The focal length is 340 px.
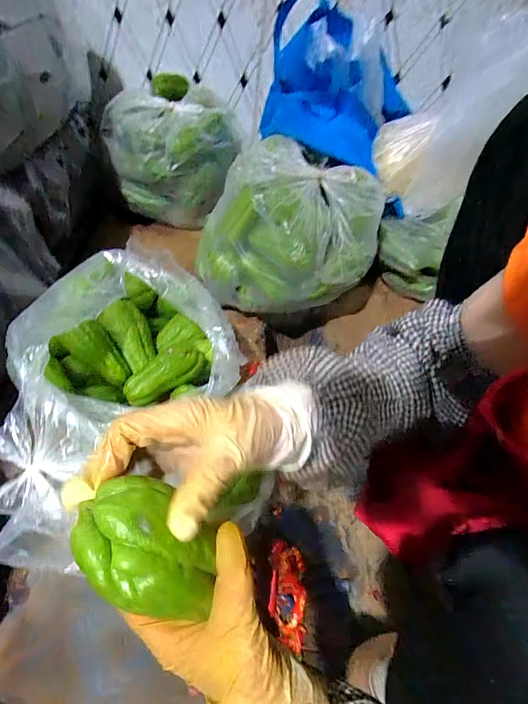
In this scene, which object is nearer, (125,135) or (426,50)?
(125,135)

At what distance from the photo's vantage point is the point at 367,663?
33.2 cm

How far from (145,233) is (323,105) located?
18.21 inches

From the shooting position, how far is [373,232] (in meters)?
0.67

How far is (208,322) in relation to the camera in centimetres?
54.3

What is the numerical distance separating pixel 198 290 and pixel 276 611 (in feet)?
1.68

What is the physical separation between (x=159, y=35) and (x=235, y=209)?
534mm

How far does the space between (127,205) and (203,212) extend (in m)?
0.19

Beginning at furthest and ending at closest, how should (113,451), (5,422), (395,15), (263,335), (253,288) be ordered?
(395,15), (263,335), (253,288), (5,422), (113,451)

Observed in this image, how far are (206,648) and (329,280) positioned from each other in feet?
1.86

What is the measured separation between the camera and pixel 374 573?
42.6 centimetres

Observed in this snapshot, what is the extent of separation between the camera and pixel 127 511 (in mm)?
155

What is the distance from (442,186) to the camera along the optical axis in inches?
30.61

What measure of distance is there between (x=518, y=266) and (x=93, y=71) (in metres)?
1.02

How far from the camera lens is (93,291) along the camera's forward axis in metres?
0.50

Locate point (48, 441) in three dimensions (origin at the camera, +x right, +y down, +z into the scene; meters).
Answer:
(-0.250, 0.104, 0.350)

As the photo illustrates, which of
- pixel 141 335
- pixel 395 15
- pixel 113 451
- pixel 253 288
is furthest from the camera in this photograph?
pixel 395 15

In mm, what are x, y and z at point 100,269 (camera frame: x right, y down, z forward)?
(-267, -124, 542)

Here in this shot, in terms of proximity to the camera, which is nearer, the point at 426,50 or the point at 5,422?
the point at 5,422

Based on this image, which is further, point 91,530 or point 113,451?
point 113,451

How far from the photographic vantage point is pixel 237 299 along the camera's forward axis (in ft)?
2.25

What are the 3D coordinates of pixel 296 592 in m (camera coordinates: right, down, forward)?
(0.048, 0.383, 0.497)

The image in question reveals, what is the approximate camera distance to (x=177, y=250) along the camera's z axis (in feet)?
2.91
